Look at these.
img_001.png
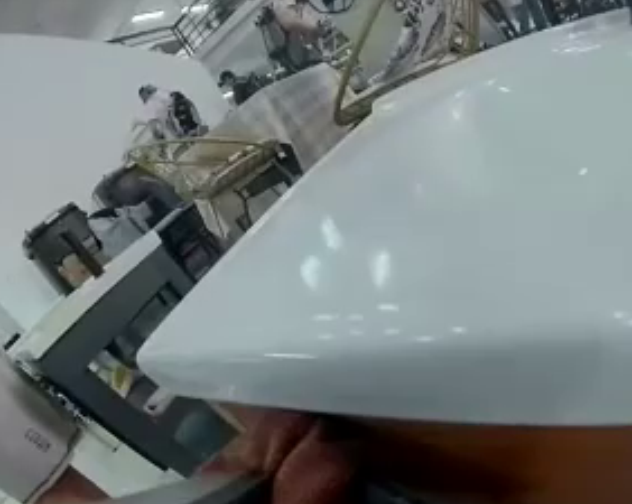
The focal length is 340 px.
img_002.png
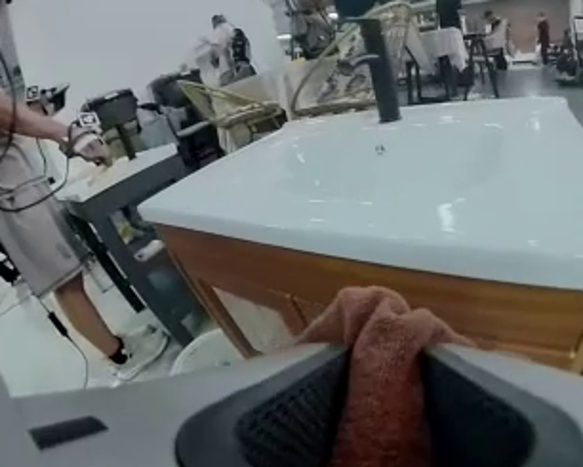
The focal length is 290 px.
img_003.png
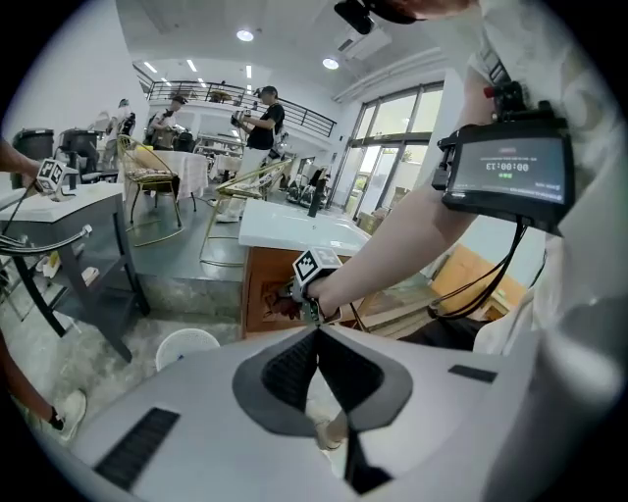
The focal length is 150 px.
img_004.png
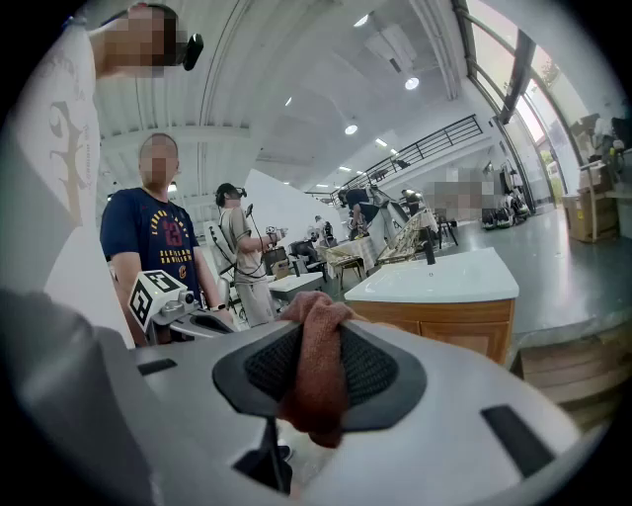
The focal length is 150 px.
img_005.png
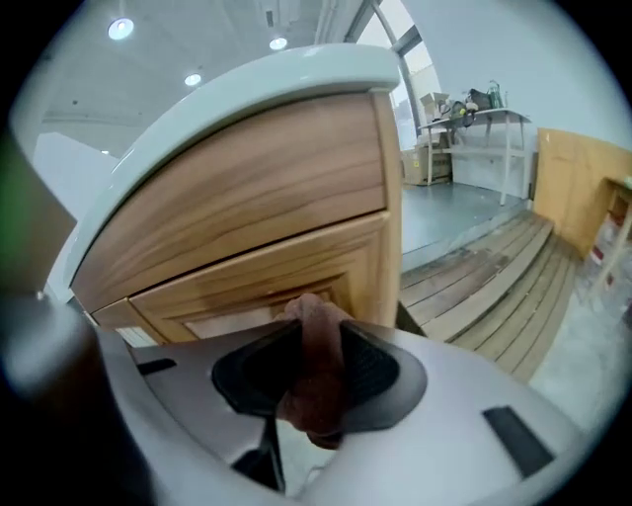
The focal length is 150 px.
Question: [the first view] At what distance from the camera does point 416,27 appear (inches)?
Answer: 18.6

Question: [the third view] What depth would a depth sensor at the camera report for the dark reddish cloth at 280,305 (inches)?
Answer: 15.1

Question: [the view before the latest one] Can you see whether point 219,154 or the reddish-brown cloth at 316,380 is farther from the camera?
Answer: point 219,154

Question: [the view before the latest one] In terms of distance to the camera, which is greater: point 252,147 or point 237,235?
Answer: point 252,147

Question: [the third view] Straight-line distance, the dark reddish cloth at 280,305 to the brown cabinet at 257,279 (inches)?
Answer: 3.6

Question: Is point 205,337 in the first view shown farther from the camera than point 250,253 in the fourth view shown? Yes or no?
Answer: No

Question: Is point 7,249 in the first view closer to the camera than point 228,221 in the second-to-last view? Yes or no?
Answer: No

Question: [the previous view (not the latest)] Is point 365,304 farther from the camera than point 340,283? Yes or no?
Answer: No

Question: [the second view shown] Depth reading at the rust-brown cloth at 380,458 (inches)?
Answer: 4.0

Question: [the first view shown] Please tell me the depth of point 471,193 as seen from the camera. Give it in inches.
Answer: 4.6

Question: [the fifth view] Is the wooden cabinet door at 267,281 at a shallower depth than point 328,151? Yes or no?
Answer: No

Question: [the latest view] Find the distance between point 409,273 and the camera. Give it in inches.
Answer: 25.8

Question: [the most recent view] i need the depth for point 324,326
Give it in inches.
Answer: 3.9

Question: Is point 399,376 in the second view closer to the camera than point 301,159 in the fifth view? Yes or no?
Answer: No

